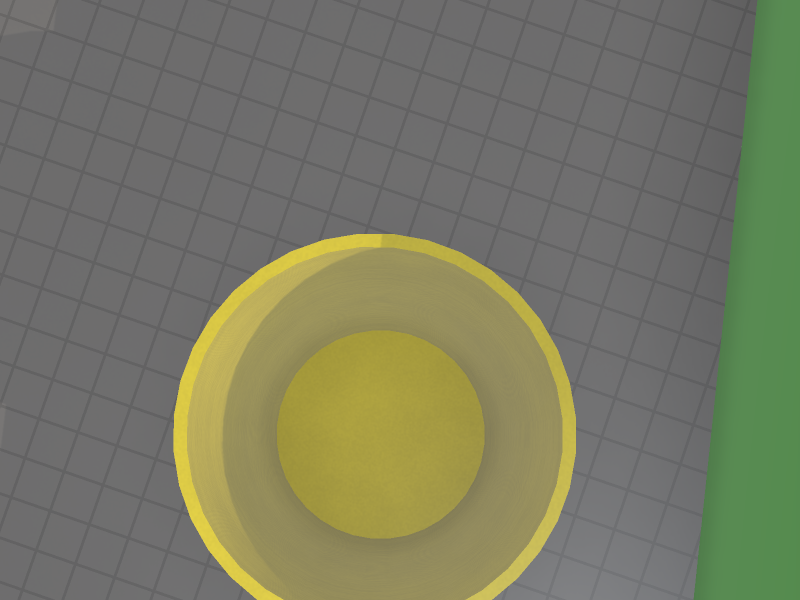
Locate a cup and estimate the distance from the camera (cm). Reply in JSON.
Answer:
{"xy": [374, 426], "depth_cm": 59.0}

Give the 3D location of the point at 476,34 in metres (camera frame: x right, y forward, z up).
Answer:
(0.021, 0.601, 0.074)

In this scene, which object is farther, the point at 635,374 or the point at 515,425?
the point at 635,374

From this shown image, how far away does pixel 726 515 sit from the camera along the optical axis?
1.802 feet

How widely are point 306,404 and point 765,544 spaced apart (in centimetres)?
15.2

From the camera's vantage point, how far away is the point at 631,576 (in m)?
0.591

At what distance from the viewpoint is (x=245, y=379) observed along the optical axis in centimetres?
53.4

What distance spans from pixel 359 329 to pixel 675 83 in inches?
4.38

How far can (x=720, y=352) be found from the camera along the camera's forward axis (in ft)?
1.948

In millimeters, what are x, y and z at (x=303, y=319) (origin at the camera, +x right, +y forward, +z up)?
(-24, 543, -5)

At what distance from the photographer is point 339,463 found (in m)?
0.590

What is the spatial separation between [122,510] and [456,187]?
12.7 cm

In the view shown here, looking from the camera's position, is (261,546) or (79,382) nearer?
(261,546)

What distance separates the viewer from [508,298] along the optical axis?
1.583 feet

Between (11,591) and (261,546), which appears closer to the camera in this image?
(261,546)

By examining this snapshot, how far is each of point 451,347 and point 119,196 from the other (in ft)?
0.335

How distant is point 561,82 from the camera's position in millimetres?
600

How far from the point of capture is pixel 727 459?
0.558 metres
